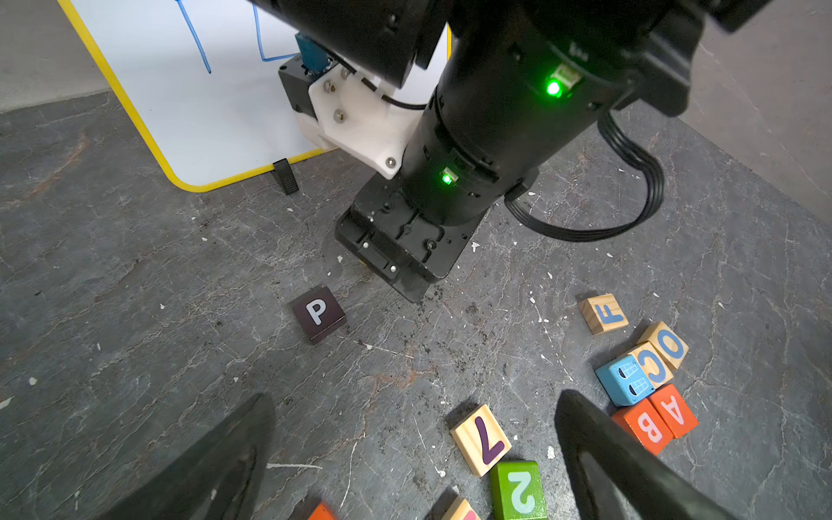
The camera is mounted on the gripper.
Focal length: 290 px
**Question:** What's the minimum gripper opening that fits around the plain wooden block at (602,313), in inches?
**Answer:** approximately 1.3in

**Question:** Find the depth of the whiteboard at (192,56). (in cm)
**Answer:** approximately 20.9cm

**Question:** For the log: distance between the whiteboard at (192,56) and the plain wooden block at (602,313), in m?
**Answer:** approximately 0.384m

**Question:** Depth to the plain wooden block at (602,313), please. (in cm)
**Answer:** approximately 26.5cm

